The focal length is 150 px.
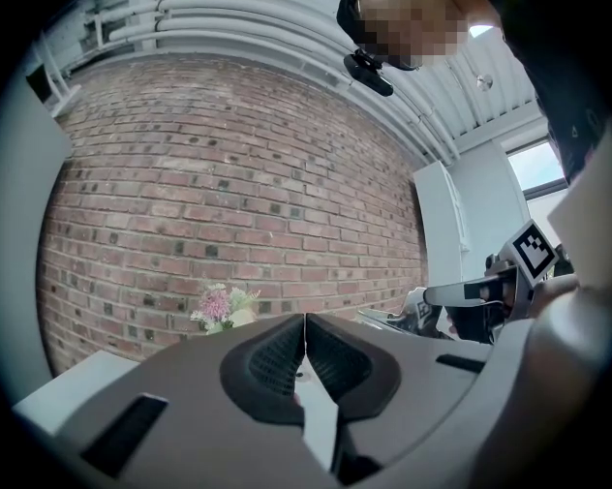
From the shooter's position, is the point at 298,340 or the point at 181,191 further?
the point at 181,191

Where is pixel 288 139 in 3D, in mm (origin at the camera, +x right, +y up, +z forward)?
(-87, 514, 619)

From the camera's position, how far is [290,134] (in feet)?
2.078

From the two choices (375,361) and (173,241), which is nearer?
(375,361)

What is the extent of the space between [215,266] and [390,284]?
0.891 meters

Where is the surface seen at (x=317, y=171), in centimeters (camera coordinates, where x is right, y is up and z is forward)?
(5.5, 35.3, 66.2)

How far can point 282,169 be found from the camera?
0.579 meters

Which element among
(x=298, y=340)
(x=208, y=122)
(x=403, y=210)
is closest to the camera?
(x=298, y=340)

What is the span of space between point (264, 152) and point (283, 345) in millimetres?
683

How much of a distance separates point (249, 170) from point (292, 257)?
1.249 feet

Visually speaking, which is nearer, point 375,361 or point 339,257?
point 375,361

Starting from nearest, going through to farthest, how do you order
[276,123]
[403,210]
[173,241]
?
[173,241], [276,123], [403,210]

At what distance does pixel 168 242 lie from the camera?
0.362 metres

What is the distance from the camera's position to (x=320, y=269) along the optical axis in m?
0.588

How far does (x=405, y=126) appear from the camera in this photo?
3.929 feet

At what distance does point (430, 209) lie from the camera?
36.30 inches

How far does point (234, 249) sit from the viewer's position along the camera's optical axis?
0.456 m

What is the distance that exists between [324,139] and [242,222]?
0.672m

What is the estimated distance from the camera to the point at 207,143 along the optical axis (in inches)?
17.62

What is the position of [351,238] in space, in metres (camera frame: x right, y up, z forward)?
(0.224, 0.028, 0.692)

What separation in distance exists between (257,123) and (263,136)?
0.300 ft

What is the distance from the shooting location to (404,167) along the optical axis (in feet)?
3.862

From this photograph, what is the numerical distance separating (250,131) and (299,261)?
24.66 inches
